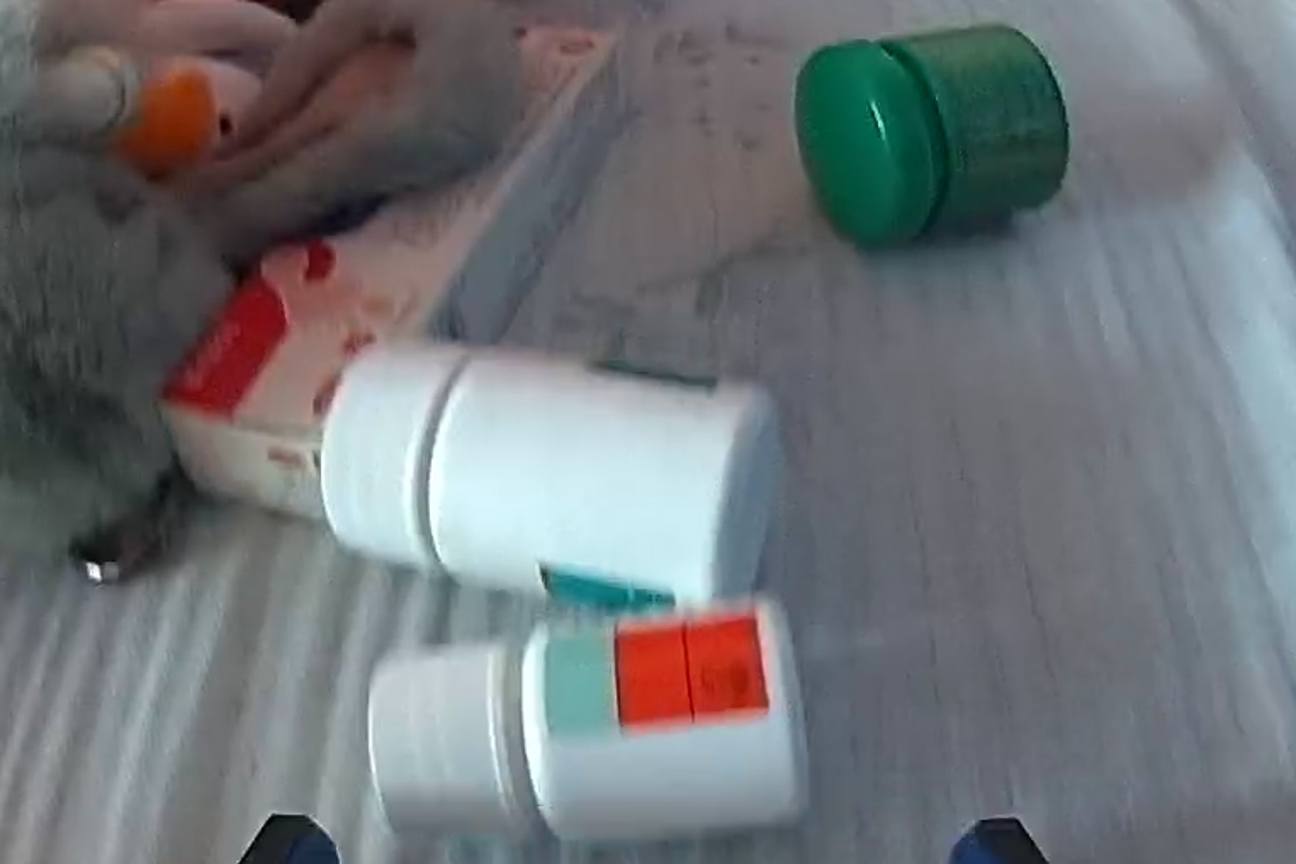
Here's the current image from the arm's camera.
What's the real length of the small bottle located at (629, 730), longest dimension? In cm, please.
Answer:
4.9 cm.
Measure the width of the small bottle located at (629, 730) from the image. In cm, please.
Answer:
2.5 cm.
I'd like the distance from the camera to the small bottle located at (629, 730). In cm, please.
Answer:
11.2 cm.
